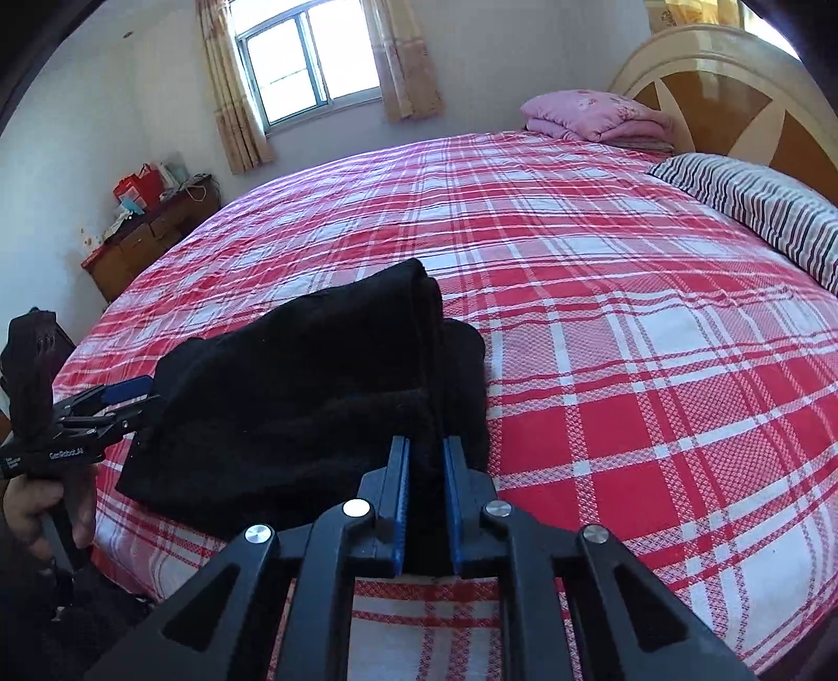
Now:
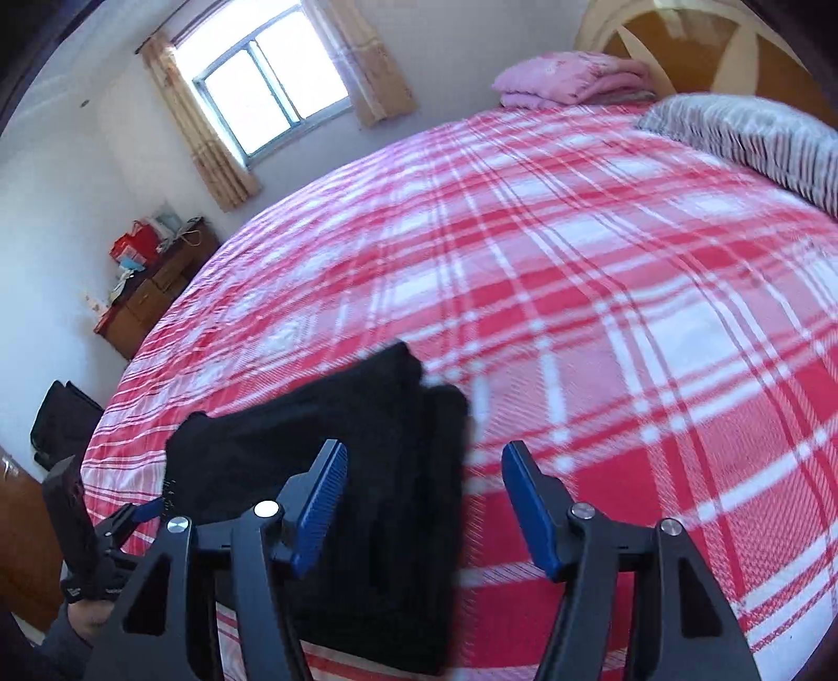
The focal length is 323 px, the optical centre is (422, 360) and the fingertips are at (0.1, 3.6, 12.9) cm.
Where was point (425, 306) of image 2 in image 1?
[444, 278]
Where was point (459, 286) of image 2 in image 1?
[477, 267]
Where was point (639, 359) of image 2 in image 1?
[631, 338]
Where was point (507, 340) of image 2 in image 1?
[521, 310]
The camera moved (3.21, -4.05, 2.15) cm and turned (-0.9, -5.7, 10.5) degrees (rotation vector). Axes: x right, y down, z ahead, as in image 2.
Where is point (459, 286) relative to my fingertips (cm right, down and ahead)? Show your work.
Match in image 1: (477, 267)
Lens distortion: too large to triangulate
Depth ≈ 26.6 cm
Right of the camera ≈ 3.2 cm
Down from the camera ≈ -6.2 cm
Offset = (right, down, depth) − fingertips = (3.2, -6.2, 26.6) − (0.1, 3.6, 12.9) = (3.1, -9.8, 13.7) cm
If I closed now, would that point be between the fingertips? no
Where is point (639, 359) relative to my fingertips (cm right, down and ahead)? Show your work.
Match in image 1: (631, 338)
Lens distortion: too large to triangulate
Depth ≈ 13.3 cm
Right of the camera ≈ 10.8 cm
Down from the camera ≈ -0.1 cm
Offset = (right, down, depth) − fingertips = (10.8, -0.1, 13.3) − (0.1, 3.6, 12.9) = (10.7, -3.7, 0.4) cm
If I closed now, would that point be between the fingertips? no
